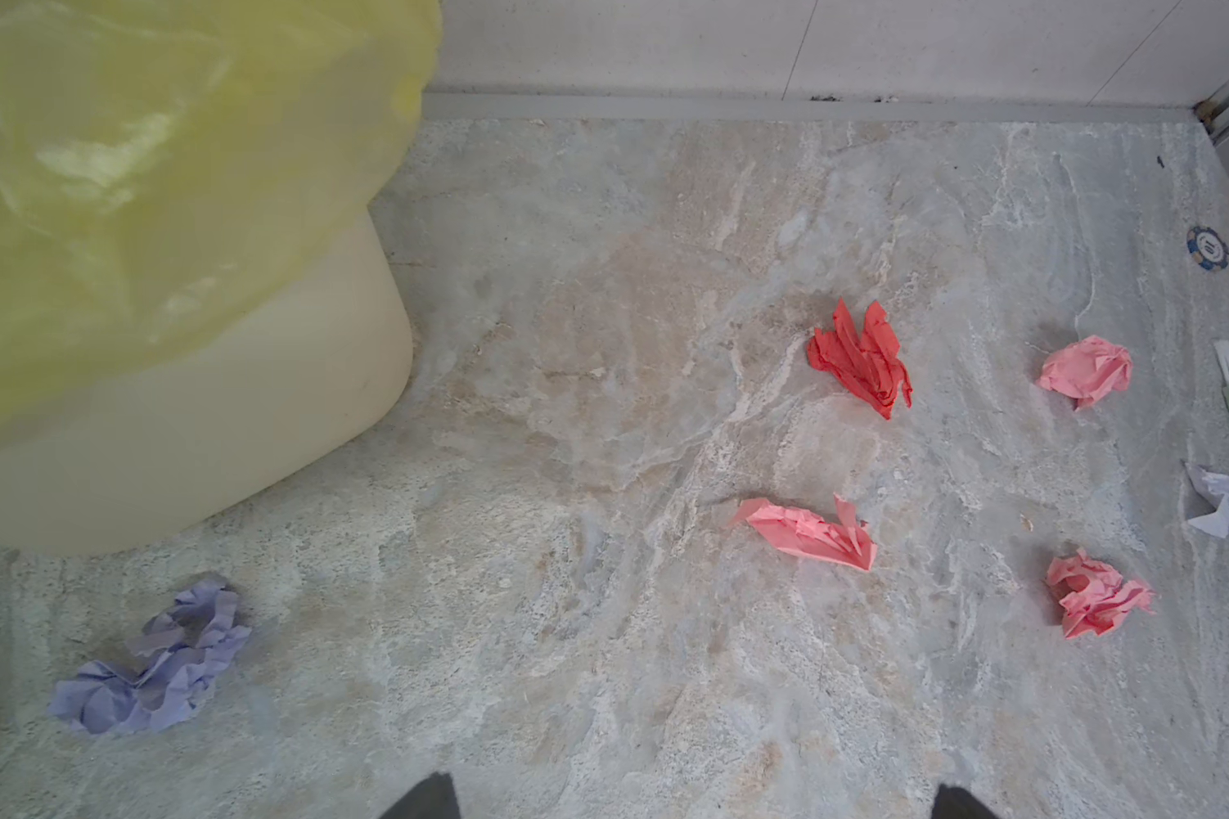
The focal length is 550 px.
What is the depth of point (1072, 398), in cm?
39.1
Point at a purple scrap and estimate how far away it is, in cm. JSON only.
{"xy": [110, 696], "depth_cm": 22.1}
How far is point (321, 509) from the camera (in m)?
0.271
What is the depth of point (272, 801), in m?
0.238
